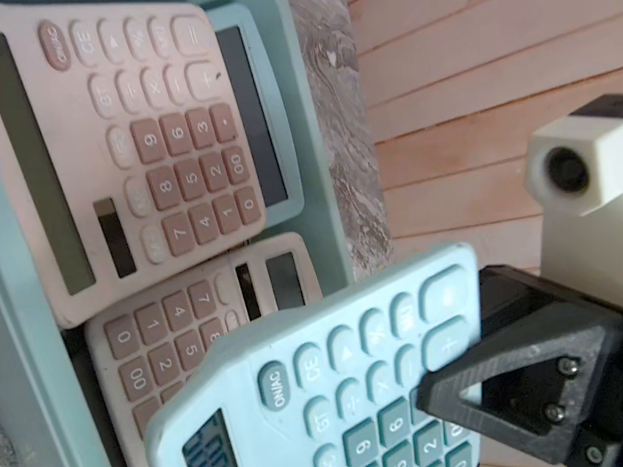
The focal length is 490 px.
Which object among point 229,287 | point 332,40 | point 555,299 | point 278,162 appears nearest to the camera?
point 555,299

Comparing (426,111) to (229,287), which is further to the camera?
(426,111)

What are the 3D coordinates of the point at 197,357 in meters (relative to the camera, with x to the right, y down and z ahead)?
(-0.061, 0.062, 0.250)

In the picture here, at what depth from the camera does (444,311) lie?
193mm

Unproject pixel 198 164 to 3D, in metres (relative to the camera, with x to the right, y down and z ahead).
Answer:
(-0.057, -0.031, 0.244)

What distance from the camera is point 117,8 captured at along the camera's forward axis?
22.4cm

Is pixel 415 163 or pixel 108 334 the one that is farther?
pixel 415 163

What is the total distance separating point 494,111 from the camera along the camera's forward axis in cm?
67.7

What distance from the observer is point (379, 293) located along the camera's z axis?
0.176 meters

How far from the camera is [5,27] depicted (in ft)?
0.594

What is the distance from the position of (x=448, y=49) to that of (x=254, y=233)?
513 millimetres

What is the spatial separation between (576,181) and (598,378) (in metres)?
0.076

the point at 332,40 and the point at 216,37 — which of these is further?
the point at 332,40

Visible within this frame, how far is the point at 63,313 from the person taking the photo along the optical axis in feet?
0.564

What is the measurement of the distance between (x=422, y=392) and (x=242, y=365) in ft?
0.272

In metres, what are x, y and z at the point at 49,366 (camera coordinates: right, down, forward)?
(-0.089, 0.042, 0.155)

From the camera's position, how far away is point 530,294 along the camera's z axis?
241mm

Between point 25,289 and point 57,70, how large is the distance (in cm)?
9.1

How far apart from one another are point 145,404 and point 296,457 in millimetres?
95

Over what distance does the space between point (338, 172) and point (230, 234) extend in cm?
37.1

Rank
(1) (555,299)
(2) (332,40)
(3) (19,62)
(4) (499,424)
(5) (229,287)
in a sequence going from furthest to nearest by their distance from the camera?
(2) (332,40) → (5) (229,287) → (1) (555,299) → (4) (499,424) → (3) (19,62)

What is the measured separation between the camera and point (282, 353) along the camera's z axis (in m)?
0.158

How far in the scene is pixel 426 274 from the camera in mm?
187
